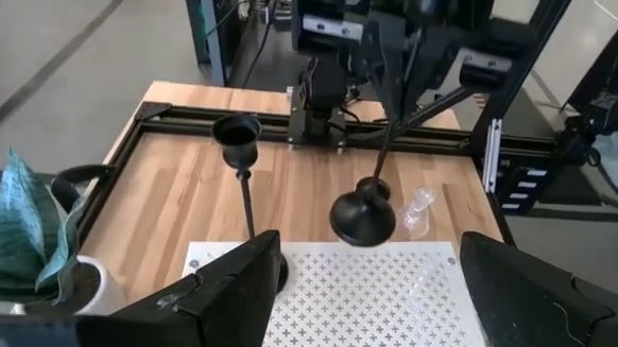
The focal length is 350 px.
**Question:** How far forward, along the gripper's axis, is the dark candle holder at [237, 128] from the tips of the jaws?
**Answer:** about 13.8 cm

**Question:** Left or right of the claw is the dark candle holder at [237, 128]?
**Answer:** left

